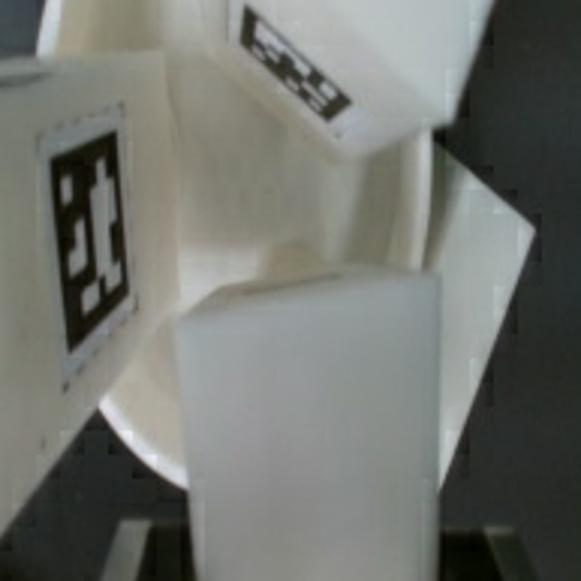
I want to know how far the surface at (552, 462) is from the tagged leg at pixel (61, 245).
6.4 inches

What is the distance between the camera and the surface at (308, 70)?
3.1 inches

Please tell me the depth of the tagged leg at pixel (61, 245) as seen from the camera.
3.2 inches

Give the depth of the surface at (537, 311) relative to the camera.
6.3 inches

